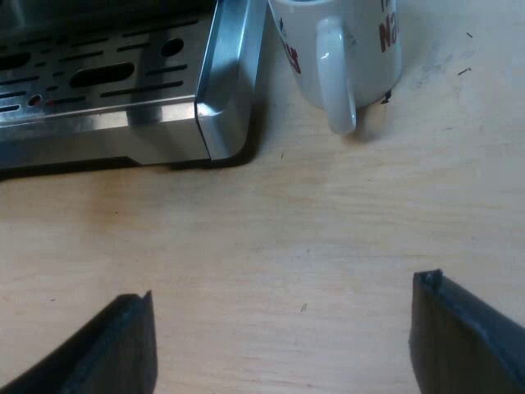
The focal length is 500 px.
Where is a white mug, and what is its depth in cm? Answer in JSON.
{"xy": [341, 44], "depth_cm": 28.8}
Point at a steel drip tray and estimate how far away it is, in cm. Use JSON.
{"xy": [139, 81], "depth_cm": 36.3}
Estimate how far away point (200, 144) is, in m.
0.35
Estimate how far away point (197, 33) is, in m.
0.37
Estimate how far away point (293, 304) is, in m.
0.30
